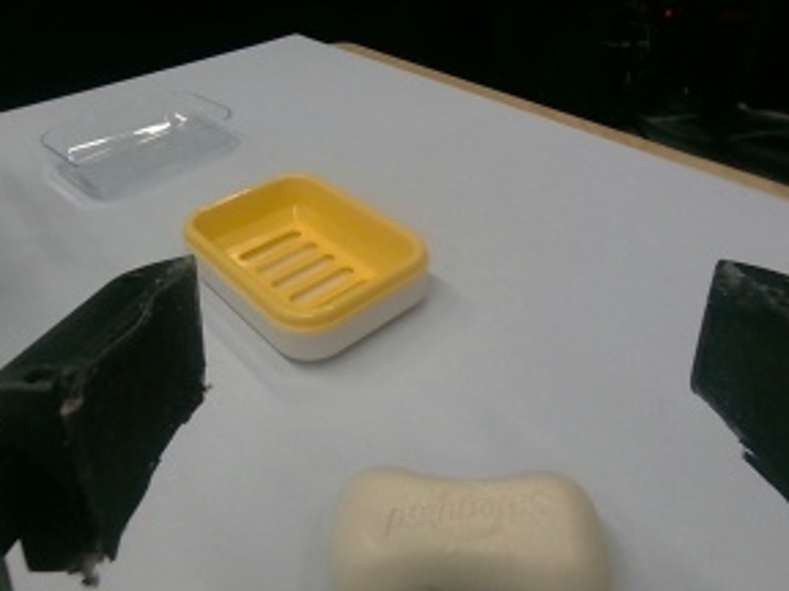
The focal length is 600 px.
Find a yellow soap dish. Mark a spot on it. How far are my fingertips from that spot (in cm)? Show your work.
Where the fingertips would meet: pixel (435, 296), depth: about 11.2 cm
Yellow soap dish: pixel (308, 261), depth: about 35.1 cm
Forward = object depth - fingertip depth = 35.1 - 11.2 = 23.9 cm
Right of the fingertips: about -5.6 cm
Down from the fingertips: about -0.7 cm
Total distance = sqrt(forward^2 + right^2 + down^2) = sqrt(23.9^2 + (-5.6)^2 + (-0.7)^2) = 24.6 cm
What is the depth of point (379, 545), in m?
0.193
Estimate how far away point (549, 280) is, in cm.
34.8
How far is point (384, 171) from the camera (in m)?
0.462
